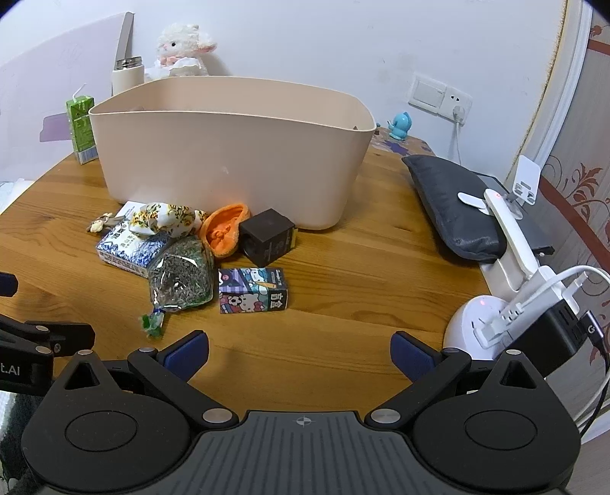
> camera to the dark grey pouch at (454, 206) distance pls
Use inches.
12.1 inches.
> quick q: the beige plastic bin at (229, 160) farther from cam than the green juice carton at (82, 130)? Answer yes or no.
No.
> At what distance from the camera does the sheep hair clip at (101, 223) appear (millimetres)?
236 millimetres.
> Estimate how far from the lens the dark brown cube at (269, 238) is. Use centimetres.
23.3 centimetres.
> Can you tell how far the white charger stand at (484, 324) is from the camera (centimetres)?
20.3 centimetres.
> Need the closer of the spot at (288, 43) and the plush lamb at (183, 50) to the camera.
The plush lamb at (183, 50).
